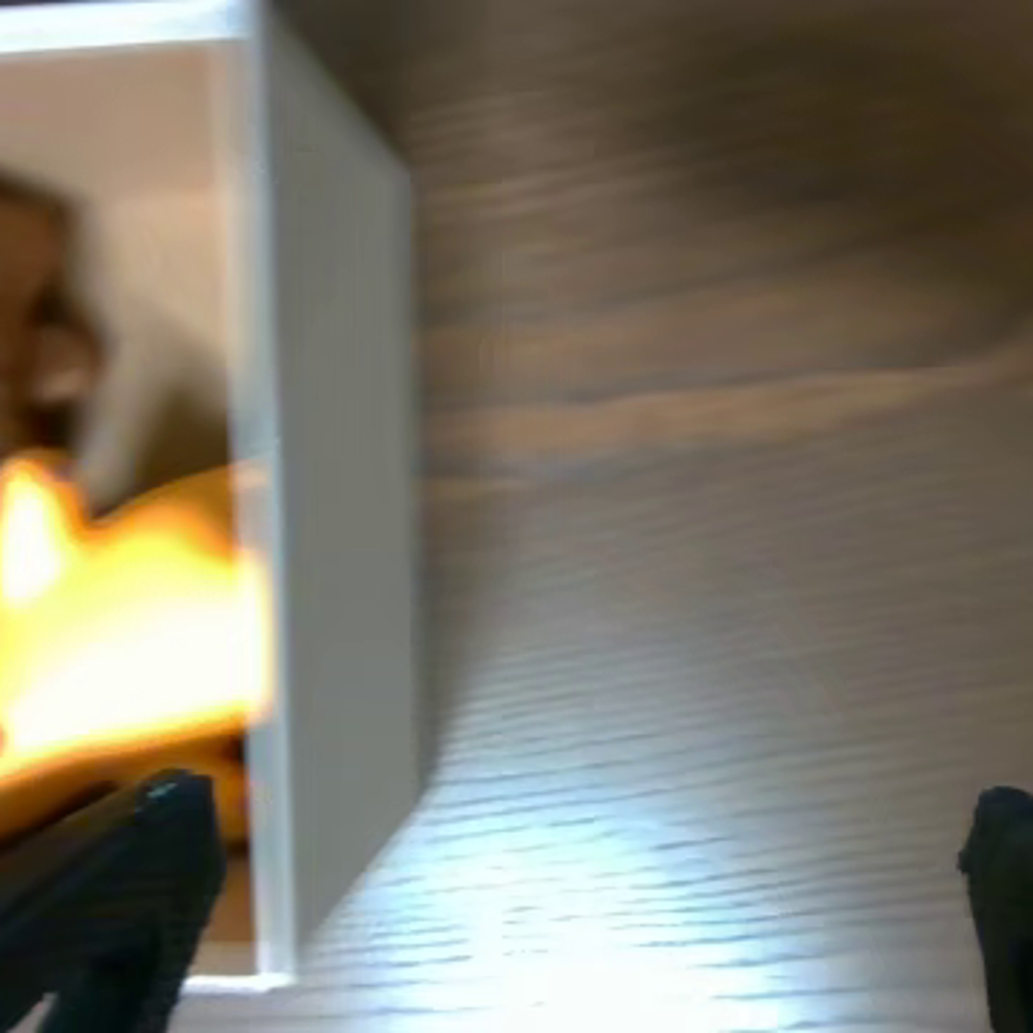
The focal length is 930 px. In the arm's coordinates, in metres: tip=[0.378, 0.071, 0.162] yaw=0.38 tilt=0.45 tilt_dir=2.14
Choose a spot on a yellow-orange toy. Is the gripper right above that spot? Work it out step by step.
Yellow-orange toy: pixel (81, 687)
Spot straight below the gripper: (643, 643)
Offset right in the picture ≈ -0.129 m
Offset up in the picture ≈ -0.005 m
Picture right, in the arm's axes = (cos(yaw), sin(yaw)) = (cos(0.38), sin(0.38)) = (0.929, 0.371)
Picture up, in the arm's axes = (-sin(yaw), cos(yaw)) = (-0.371, 0.929)
Move = offset right × picture right + offset up × picture up = -0.129 × (0.929, 0.371) + (-0.005) × (-0.371, 0.929) = (-0.118, -0.053) m
Goal = tip + move = (0.378, 0.071) + (-0.118, -0.053) = (0.260, 0.018) m
Distance to move = √((-0.118)² + (-0.053)²) = 0.129 m
Lined up (within 0.02 m)? 0.129 ≥ 0.02, so no
